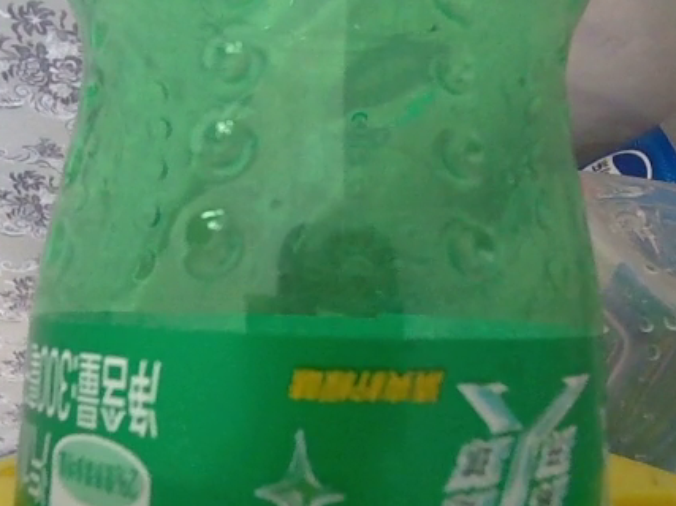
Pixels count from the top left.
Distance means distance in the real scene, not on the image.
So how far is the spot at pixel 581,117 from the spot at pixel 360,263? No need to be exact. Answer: 194 millimetres
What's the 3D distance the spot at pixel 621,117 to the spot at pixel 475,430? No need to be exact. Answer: 204 millimetres
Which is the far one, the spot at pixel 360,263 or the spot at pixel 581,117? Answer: The spot at pixel 581,117
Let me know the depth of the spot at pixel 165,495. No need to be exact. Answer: 48 millimetres
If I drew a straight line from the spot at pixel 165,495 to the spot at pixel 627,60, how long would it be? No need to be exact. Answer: 206 millimetres
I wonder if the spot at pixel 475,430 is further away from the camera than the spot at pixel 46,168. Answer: No
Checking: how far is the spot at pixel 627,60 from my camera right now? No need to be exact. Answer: 204 millimetres
